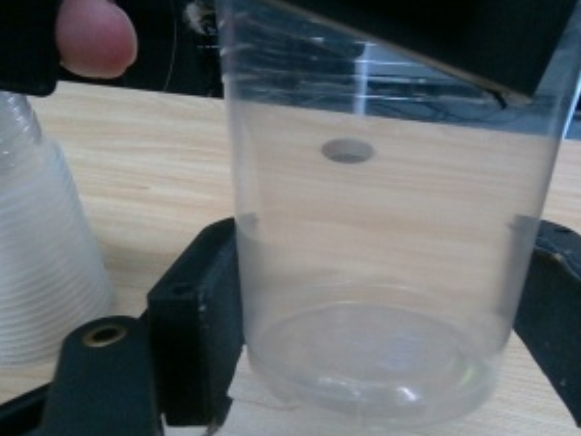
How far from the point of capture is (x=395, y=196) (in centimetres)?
7.1

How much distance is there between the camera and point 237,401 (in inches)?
8.24

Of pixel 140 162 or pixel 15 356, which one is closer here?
pixel 15 356

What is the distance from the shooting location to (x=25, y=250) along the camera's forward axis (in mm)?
201

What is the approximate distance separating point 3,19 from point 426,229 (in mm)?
93

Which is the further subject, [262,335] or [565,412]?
[565,412]

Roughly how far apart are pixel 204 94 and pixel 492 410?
1.690 metres

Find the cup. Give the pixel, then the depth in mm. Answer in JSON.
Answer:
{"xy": [374, 219], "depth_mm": 73}

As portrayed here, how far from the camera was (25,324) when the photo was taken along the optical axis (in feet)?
0.720

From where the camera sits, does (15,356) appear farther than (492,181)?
Yes

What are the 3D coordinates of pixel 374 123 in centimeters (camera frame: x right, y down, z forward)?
(1.3, -1.4, 6.7)

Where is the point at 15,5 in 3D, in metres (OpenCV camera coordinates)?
(-0.054, -0.042, 0.096)

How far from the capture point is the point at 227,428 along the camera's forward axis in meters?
0.199

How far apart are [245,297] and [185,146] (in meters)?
0.355

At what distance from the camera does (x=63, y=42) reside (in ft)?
0.330

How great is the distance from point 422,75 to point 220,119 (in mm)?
429

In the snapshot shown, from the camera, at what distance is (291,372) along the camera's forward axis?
8.7 centimetres

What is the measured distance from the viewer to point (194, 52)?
1621 millimetres
